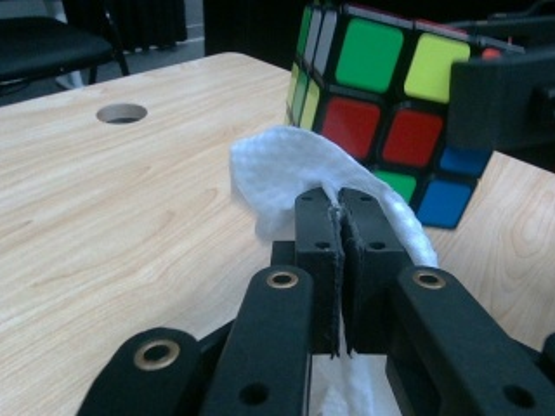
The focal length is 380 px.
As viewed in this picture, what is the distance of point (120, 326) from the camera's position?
21.2 cm

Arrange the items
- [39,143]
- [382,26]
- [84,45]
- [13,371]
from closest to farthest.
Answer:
[382,26], [13,371], [39,143], [84,45]

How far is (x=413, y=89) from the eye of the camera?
0.318ft

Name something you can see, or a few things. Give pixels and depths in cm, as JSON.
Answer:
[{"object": "white wipe", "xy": [295, 163], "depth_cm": 9.4}]

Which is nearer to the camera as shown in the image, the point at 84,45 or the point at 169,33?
the point at 84,45

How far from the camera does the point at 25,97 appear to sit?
1.610 meters

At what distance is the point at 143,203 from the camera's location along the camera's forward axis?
294 millimetres

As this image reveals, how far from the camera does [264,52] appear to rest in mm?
1236

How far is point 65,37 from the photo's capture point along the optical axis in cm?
107.0

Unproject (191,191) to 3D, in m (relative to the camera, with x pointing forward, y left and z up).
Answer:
(0.310, 0.069, 0.013)

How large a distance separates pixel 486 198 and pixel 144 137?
1.073ft

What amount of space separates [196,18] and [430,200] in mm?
2533

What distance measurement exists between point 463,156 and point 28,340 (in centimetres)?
22.4

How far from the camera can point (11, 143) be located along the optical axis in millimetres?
346

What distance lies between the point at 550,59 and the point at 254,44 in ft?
4.184

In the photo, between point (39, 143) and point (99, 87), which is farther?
point (99, 87)

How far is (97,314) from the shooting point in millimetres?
217

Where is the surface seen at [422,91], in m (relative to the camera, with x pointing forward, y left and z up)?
(0.097, -0.038, 0.031)
